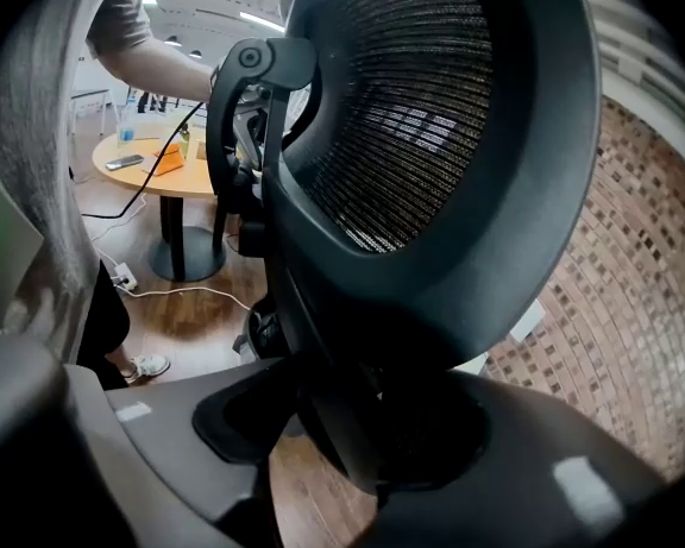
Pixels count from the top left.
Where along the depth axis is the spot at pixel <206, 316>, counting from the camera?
85.9 centimetres.

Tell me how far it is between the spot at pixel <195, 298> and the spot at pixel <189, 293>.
5.8 centimetres.

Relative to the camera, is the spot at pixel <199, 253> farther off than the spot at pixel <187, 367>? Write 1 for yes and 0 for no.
1

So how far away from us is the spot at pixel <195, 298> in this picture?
87.9 centimetres.

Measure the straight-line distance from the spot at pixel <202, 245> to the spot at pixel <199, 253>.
9.4 centimetres.

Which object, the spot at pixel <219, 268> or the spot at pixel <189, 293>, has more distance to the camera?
The spot at pixel <219, 268>.

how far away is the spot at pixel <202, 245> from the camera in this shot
111.7 centimetres.

